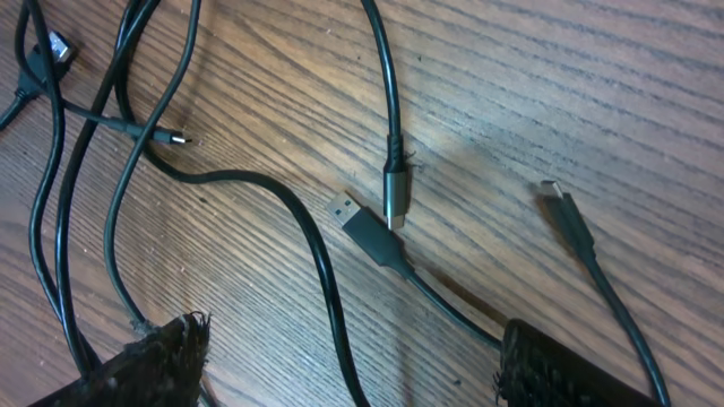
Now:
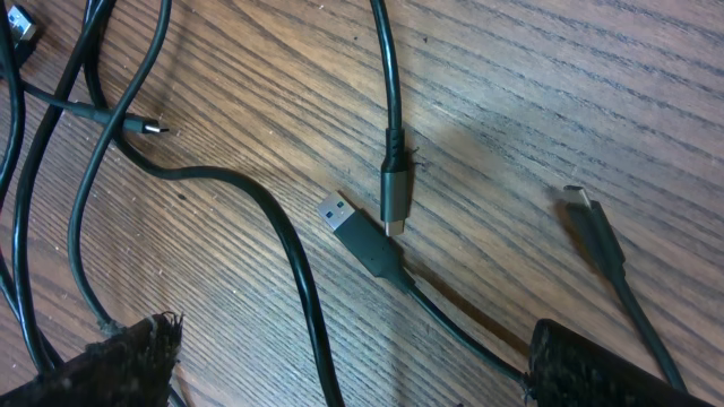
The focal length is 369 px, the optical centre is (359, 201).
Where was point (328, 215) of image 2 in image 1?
[337, 212]
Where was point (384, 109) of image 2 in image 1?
[384, 118]
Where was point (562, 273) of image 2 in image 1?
[544, 258]
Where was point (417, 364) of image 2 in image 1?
[419, 345]
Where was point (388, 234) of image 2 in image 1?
[390, 228]
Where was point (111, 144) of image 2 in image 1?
[141, 153]
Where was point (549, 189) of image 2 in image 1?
[529, 185]
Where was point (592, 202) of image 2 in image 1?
[564, 194]
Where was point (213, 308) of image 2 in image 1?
[231, 301]
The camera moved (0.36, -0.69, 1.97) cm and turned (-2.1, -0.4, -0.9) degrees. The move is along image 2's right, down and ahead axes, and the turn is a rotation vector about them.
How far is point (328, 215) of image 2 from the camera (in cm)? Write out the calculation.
Same point in image 1: (337, 212)
Lens distortion: small
Without the rotation = (337, 212) rotated by (2.1, 0.4, 0.9) degrees = (340, 198)
Disparity in y = 198 - 215 = -17 px
Pixels from centre = 198 - 201 = -3 px
Depth = (focal length × move down - pixels from centre × move ahead) / disparity = (369 × (-0.69) - (-3) × 1.97) / (-17) = (-254.61 - (-5.91)) / (-17) = -248.7 / (-17) = 14.6 cm
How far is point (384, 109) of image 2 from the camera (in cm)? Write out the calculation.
Same point in image 1: (384, 118)
Lens distortion: small
Without the rotation = (384, 118) rotated by (2.1, 0.4, 0.9) degrees = (388, 104)
Disparity in y = 104 - 109 = -5 px, too small to triangulate
Depth by eye ≈ 14.8 cm
